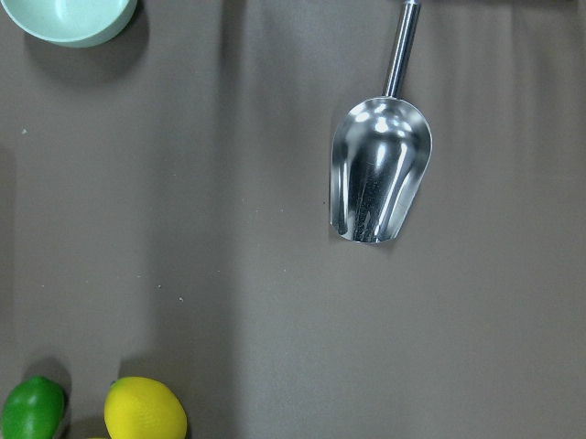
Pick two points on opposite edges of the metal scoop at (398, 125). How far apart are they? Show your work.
Actual size ≈ 8.2 cm
Opposite edges: (353, 108), (430, 138)
Size in the image = sqrt((430 - 353)^2 + (138 - 108)^2) = 83 px
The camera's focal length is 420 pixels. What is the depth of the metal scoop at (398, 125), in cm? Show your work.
Distance from the camera = focal length * actual size / size in the image = 420 * 8.2 / 83 = 41.5 cm
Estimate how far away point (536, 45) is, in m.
0.46
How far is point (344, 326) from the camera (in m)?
0.45
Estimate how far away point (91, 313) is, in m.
0.45
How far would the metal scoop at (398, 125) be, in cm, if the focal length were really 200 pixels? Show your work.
Distance from the camera = focal length * actual size / size in the image = 200 * 8.2 / 83 = 19.8 cm
